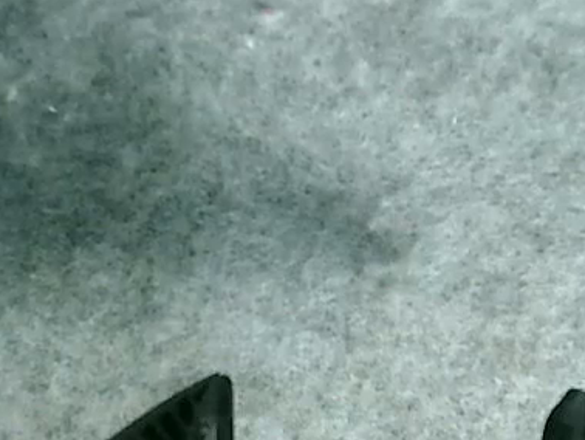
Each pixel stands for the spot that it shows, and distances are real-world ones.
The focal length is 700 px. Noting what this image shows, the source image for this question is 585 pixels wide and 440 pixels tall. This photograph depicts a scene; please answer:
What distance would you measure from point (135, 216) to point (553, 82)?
97 millimetres

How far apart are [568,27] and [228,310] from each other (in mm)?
98

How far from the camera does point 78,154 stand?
5.99 inches

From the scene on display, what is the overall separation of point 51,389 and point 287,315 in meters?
0.056

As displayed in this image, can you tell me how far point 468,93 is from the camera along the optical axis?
157 mm

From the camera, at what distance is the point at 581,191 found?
15.9 centimetres

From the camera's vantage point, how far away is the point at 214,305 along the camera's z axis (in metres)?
0.156

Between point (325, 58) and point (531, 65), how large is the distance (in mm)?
46

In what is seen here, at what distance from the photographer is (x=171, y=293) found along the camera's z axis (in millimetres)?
155

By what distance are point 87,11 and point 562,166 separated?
0.109 meters

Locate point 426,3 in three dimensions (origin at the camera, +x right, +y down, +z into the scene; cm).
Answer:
(2.9, -4.6, 15.5)

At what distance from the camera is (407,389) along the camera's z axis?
0.526ft

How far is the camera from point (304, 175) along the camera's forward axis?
0.155m

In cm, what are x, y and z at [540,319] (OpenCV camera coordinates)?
(5.8, 2.3, 16.1)

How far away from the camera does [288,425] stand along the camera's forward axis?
159 millimetres

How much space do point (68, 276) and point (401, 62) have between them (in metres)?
0.087

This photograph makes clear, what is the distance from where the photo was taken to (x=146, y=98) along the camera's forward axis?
0.500 feet

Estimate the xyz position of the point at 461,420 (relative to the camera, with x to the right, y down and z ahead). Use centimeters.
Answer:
(4.0, 4.7, 16.2)
